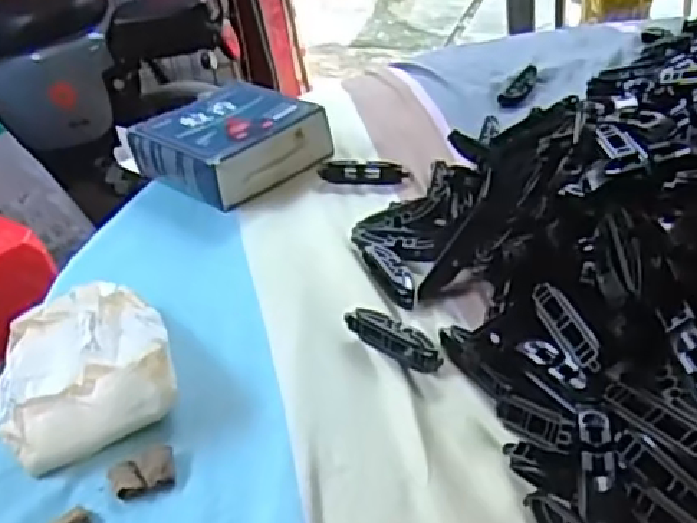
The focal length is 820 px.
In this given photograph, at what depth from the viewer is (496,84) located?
92.9cm

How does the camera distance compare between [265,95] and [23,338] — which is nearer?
[23,338]

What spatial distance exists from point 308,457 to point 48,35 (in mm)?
2153

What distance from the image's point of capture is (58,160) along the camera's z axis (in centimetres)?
247.4

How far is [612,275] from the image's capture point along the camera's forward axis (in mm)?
470

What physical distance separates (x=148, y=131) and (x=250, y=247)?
192 mm

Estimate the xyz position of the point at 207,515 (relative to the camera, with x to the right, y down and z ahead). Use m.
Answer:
(-0.077, 0.139, 0.456)

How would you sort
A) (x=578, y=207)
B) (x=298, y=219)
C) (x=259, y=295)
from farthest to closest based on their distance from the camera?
(x=298, y=219), (x=259, y=295), (x=578, y=207)

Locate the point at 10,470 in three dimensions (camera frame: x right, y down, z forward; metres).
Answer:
(-0.207, 0.128, 0.512)

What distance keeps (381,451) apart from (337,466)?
0.027 metres

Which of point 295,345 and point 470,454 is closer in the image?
point 470,454

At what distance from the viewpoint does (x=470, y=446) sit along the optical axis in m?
0.468

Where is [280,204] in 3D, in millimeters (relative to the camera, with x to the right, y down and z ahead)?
(-62, -52, 756)

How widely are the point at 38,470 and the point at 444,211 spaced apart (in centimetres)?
35.1

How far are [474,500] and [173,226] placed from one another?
0.422m

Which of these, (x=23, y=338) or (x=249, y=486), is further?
(x=23, y=338)

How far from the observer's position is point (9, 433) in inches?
19.88

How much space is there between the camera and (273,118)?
79.4cm

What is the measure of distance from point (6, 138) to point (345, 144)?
1.631 meters

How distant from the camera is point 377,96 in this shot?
92.7 centimetres

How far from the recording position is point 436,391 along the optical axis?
51.4cm

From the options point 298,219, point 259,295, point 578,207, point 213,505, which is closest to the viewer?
point 213,505

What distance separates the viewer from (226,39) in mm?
2405
